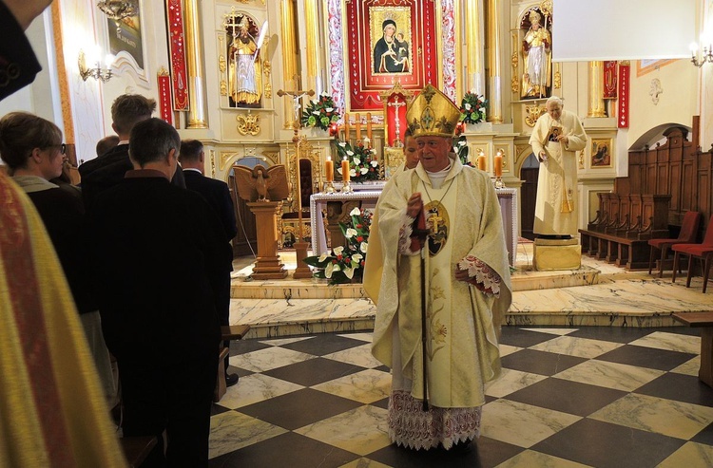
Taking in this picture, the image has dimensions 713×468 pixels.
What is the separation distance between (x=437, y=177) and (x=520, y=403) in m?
1.62

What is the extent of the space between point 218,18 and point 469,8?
4.83 m

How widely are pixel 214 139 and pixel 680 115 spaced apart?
25.5 ft

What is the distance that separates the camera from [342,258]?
6863 mm

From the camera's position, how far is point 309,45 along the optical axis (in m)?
11.0

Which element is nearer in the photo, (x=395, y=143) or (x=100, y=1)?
(x=100, y=1)

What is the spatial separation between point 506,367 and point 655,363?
1166 millimetres

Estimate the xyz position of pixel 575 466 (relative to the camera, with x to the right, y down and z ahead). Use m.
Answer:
(1.08, 1.15, 2.84)

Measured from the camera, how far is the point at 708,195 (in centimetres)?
727

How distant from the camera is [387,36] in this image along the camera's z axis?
11.8 m

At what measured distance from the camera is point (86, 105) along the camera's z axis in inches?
257

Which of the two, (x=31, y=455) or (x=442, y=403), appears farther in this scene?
(x=442, y=403)

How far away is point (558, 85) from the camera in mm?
10977

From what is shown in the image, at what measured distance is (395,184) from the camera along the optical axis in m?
3.22

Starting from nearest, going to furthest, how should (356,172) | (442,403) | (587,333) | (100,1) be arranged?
1. (442,403)
2. (587,333)
3. (100,1)
4. (356,172)

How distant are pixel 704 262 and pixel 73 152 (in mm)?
7137

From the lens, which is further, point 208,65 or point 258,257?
point 208,65

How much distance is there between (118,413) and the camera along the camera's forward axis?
9.34ft

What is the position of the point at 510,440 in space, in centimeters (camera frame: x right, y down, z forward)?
(85, 114, 317)

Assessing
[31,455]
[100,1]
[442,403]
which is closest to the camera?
[31,455]

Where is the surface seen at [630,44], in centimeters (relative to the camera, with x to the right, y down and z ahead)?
(313, -217, 656)

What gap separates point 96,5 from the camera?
711 centimetres

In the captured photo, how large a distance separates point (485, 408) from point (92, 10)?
21.3 ft
